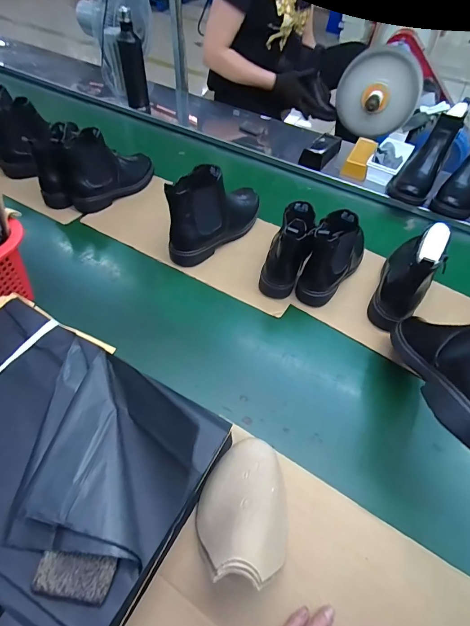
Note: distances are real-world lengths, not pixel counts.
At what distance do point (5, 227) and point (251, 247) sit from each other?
0.454 m

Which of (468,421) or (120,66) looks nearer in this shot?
(468,421)

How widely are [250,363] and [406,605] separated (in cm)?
36.5

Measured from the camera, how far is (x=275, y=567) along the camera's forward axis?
1.155 feet

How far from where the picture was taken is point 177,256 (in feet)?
2.334

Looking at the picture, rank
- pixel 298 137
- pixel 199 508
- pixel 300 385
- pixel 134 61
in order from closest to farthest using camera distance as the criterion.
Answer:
pixel 199 508, pixel 300 385, pixel 134 61, pixel 298 137

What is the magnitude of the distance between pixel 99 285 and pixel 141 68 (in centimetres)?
80.3

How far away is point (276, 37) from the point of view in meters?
1.143

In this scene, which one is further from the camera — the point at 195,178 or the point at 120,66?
the point at 120,66

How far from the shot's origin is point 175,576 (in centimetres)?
39.3

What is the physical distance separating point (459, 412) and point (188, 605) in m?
0.373

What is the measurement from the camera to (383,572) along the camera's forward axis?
1.301ft

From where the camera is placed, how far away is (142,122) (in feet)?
3.768

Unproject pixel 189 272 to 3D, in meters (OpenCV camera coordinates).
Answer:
(-0.097, -0.086, 0.722)

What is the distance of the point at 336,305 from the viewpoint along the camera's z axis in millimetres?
680

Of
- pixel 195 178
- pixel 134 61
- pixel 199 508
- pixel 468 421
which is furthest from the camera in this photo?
pixel 134 61

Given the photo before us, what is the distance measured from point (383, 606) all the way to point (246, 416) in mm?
270

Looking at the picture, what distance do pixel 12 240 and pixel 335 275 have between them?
54.3 centimetres

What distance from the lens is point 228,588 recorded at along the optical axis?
1.279ft

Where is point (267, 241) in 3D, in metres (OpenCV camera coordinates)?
(0.073, -0.162, 0.766)

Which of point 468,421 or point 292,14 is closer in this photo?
point 468,421

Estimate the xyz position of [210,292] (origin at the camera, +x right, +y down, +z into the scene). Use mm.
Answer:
(-50, -42, 703)

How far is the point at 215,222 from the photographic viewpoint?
2.330 ft
